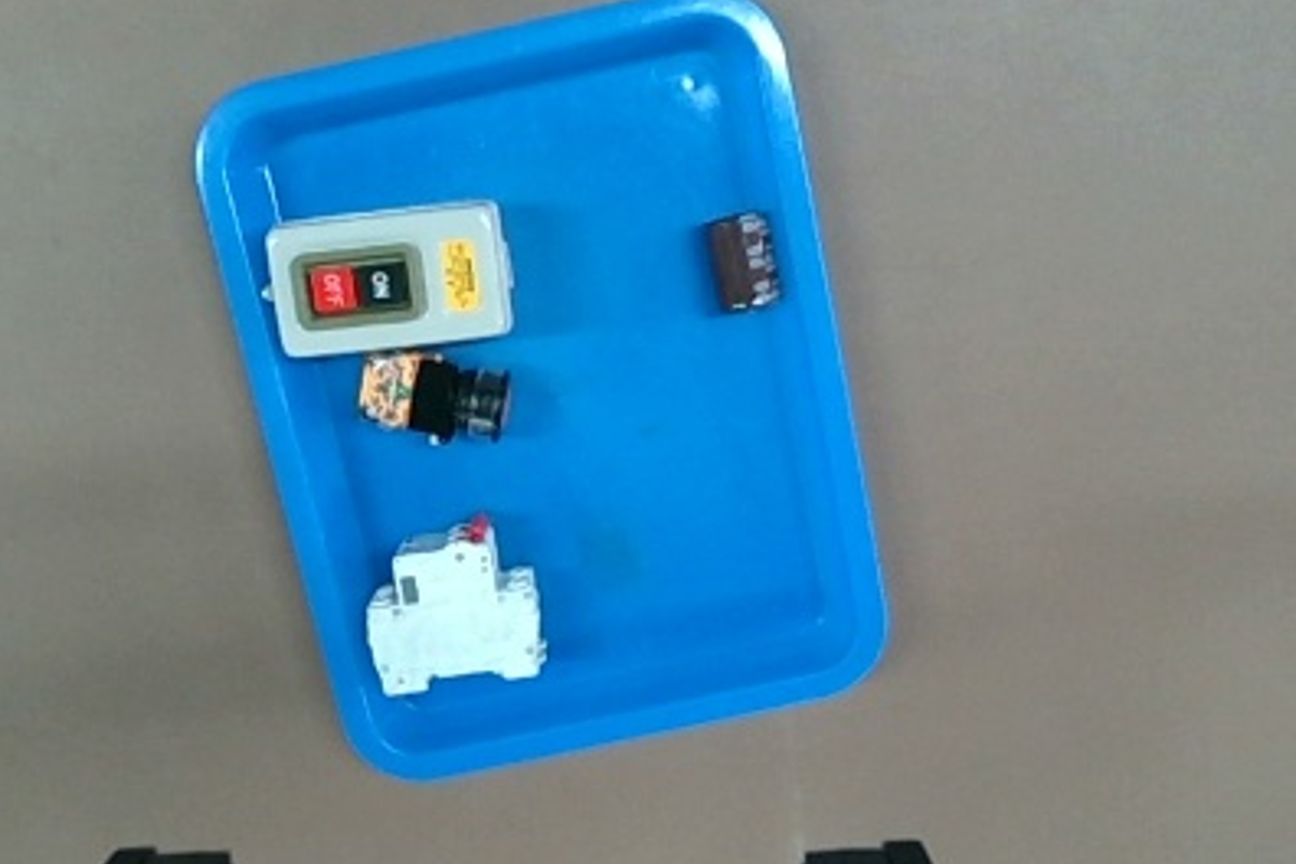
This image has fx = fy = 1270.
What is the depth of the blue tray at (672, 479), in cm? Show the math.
True size ~ 33.0 cm
Opposite edges: (474, 37), (623, 738)
Size in the image = sqrt((623 - 474)**2 + (738 - 37)**2) = 717 px
Depth = focal length * true size / size in the image = 1270 * 33.0 / 717 = 58.5 cm
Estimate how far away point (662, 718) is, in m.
0.607
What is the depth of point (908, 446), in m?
0.615
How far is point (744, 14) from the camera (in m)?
0.550
